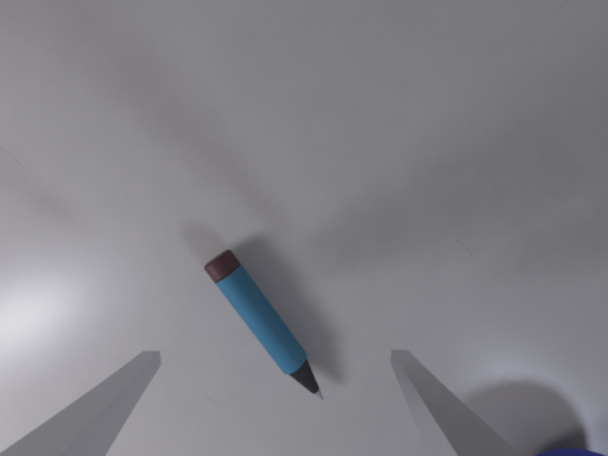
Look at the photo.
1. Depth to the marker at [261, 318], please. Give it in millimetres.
157 mm
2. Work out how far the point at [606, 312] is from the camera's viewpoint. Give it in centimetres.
17.6 cm
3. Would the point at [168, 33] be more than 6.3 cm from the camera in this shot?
yes
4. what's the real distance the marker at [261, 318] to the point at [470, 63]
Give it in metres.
0.168 m
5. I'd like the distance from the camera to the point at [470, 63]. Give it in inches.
5.9 in
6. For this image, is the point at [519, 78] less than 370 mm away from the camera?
yes
